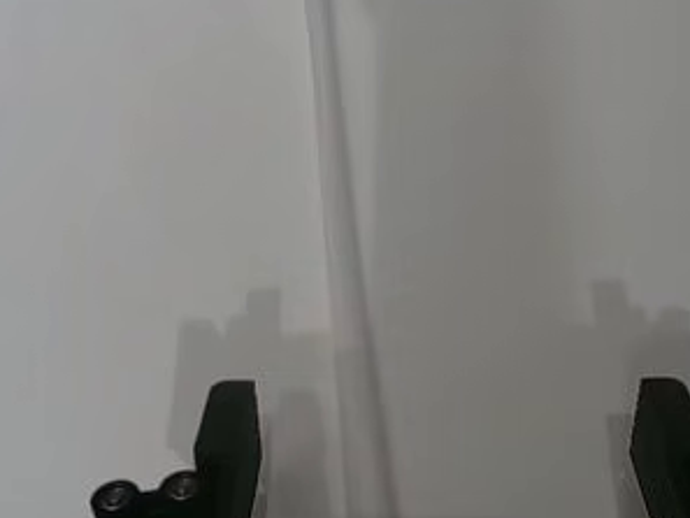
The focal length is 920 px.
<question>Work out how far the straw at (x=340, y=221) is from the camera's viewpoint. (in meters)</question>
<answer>0.226 meters</answer>
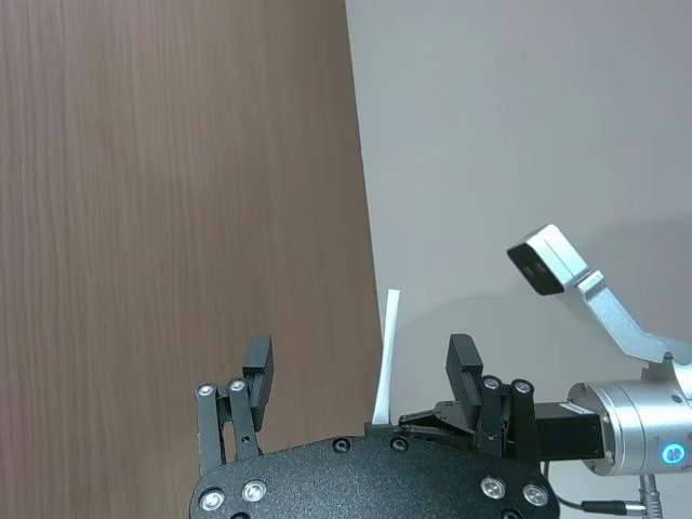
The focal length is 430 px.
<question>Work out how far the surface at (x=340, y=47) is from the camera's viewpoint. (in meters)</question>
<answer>0.841 meters</answer>
